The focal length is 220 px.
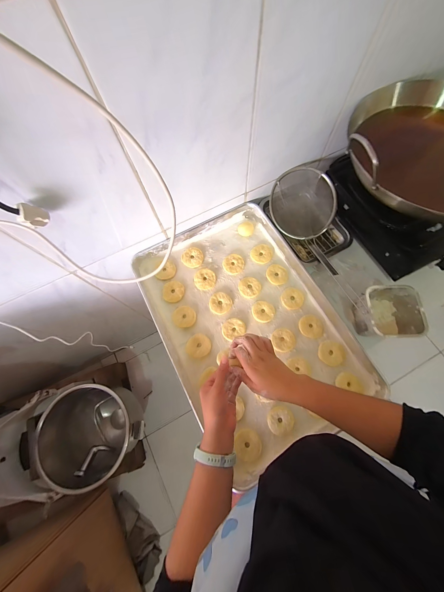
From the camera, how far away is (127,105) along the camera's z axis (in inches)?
12.55

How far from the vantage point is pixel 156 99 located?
1.075 feet

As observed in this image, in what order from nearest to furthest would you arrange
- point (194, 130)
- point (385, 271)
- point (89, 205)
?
point (194, 130), point (89, 205), point (385, 271)

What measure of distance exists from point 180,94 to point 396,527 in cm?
53.9

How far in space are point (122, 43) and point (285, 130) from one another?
373 mm

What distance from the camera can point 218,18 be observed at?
0.948 ft

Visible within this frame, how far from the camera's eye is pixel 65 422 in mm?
914

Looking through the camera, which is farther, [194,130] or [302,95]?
[302,95]

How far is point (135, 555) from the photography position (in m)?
0.927

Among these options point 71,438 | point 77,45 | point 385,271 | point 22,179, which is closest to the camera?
point 77,45

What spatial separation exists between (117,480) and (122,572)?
0.297 metres

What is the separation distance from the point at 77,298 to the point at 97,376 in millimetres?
627

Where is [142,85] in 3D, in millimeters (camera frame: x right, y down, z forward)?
(-110, -291, 308)

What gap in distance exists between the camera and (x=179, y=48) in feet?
0.961

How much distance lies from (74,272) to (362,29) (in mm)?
769

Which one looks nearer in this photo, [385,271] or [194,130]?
[194,130]

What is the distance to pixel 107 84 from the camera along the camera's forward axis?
29.1 cm

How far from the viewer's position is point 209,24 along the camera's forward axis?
289 millimetres

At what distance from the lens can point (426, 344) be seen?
1.160 m

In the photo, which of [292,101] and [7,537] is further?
[7,537]

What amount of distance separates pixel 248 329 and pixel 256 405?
17.8 cm

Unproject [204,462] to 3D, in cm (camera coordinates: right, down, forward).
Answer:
(-2.7, 25.2, 33.6)

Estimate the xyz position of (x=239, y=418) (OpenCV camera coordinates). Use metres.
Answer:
(0.039, 0.277, 0.502)
